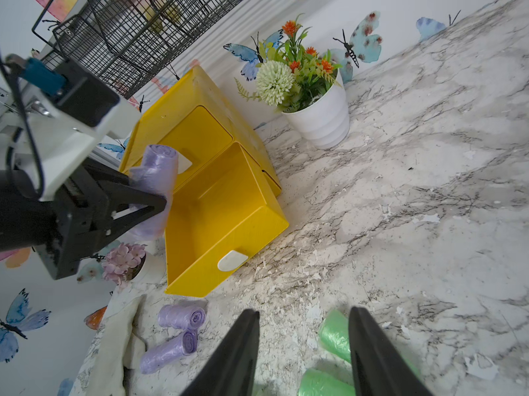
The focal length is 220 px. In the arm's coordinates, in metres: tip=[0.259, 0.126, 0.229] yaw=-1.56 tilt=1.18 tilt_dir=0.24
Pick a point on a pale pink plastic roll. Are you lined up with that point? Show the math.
Pale pink plastic roll: pixel (154, 176)
Where the gripper would land, going straight down: (396, 359)
Error right in the image ≈ -0.158 m
Error up in the image ≈ 0.133 m
Image right, in the arm's axes = (cos(yaw), sin(yaw)) = (cos(-1.56), sin(-1.56)) = (0.011, -1.000)
Image up, in the arm's axes = (-sin(yaw), cos(yaw)) = (1.000, 0.011)
Move = error right · image right + error up · image up = -0.158 · (0.011, -1.000) + 0.133 · (1.000, 0.011) = (0.131, 0.159) m
Goal = tip + move = (0.259, 0.126) + (0.131, 0.159) = (0.390, 0.285) m
Length of the move = √(0.131² + 0.159²) = 0.206 m
Lined up (within 0.02 m)? 0.206 ≥ 0.02, so no
